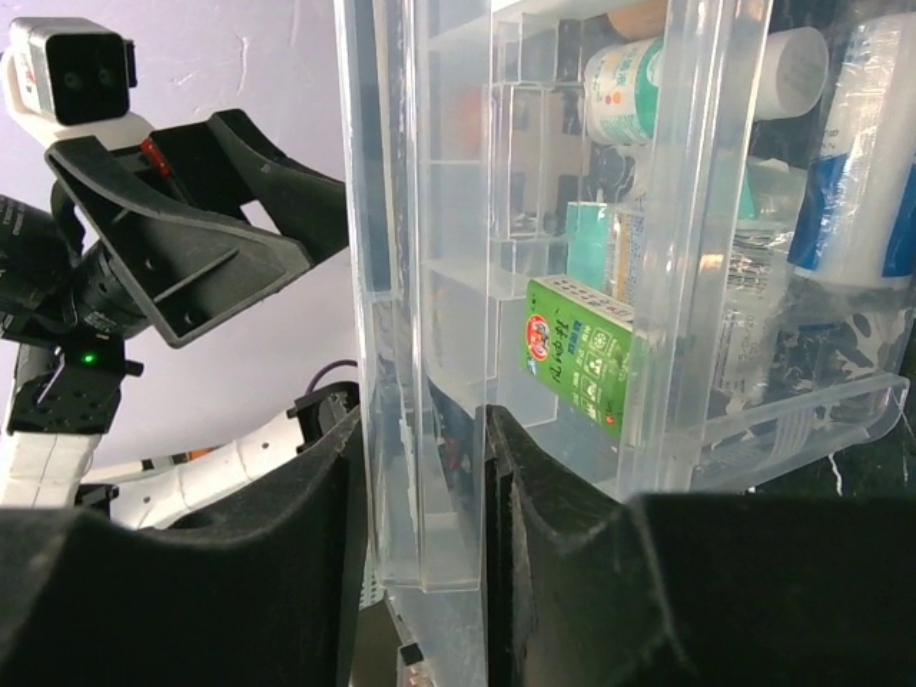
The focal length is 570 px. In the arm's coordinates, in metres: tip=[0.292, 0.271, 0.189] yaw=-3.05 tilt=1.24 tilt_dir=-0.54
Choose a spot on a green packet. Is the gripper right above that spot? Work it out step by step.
Green packet: at (577, 328)
Going straight down, the gripper lands at: (580, 386)
Gap right in the picture ~ -0.002 m
Gap up in the picture ~ 0.017 m
Picture right, in the arm's axes = (cos(yaw), sin(yaw)) = (cos(-3.05), sin(-3.05)) = (-0.996, -0.091)
Picture up, in the arm's axes = (-sin(yaw), cos(yaw)) = (0.091, -0.996)
Move = gap right * picture right + gap up * picture up = -0.002 * (-0.996, -0.091) + 0.017 * (0.091, -0.996) = (0.004, -0.017) m
Goal = tip + move = (0.292, 0.271) + (0.004, -0.017) = (0.296, 0.254) m
Distance to move = sqrt(0.004**2 + (-0.017)**2) = 0.017 m
Lined up (within 0.02 m)? 0.017 < 0.02, so yes
